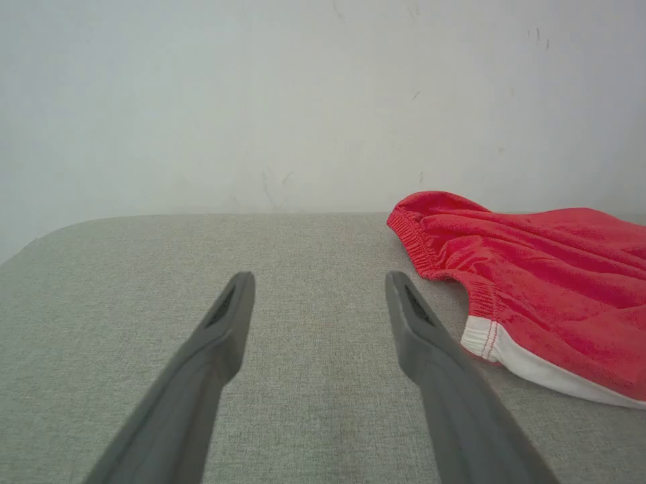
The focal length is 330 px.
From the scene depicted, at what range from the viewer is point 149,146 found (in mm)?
529

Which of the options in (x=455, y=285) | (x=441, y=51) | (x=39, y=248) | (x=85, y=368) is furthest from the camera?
(x=441, y=51)

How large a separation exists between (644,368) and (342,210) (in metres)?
0.465

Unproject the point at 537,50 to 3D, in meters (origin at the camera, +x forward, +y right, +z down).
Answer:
(0.451, 0.308, -0.275)

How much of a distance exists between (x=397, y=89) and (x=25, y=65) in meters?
0.541

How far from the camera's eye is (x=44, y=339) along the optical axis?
24.5cm

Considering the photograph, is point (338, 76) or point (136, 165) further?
point (136, 165)

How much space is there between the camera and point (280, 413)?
0.187m

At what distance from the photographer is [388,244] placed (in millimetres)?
339

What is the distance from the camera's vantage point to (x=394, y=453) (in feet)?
0.553

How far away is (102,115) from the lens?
1.645 feet

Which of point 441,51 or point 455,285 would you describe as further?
point 441,51

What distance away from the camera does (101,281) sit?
0.993ft

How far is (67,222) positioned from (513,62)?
794mm

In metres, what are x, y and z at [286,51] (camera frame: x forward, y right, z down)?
(0.455, -0.051, -0.267)

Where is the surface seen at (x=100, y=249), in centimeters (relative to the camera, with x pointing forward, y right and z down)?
(35.7, -23.9, 0.8)

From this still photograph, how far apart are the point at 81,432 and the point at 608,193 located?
2.603 feet

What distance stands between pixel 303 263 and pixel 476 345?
0.536ft

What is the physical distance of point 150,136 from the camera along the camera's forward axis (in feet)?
1.708

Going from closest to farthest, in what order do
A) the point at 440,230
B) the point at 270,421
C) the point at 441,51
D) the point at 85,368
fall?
the point at 270,421, the point at 85,368, the point at 440,230, the point at 441,51

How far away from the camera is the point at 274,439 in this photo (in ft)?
0.577

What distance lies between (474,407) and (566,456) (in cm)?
16.3
